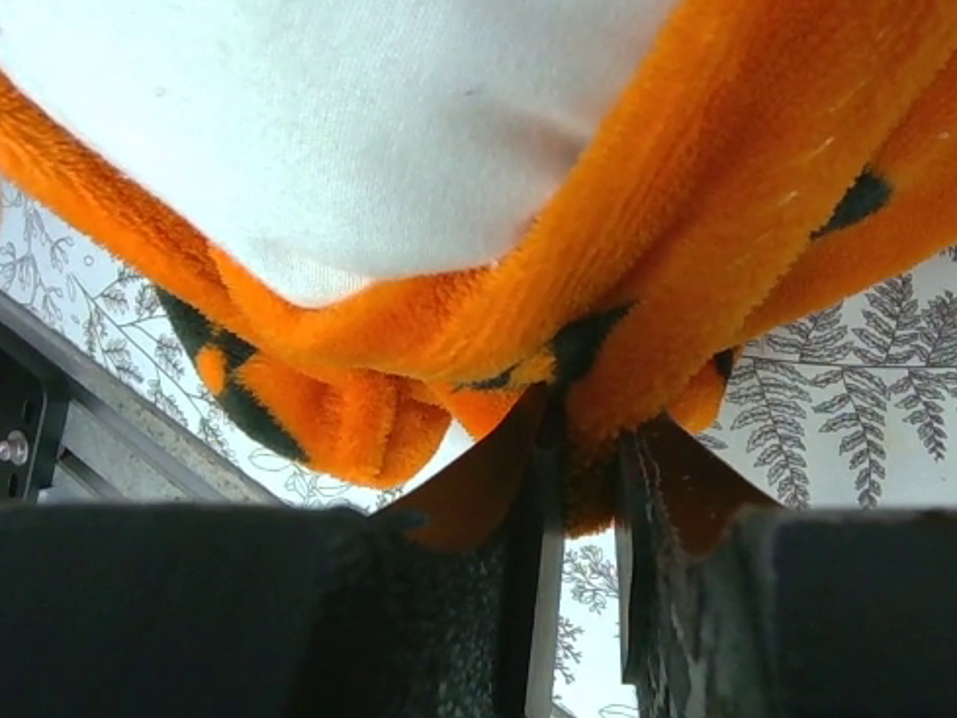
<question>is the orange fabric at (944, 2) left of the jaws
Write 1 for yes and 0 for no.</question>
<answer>0</answer>
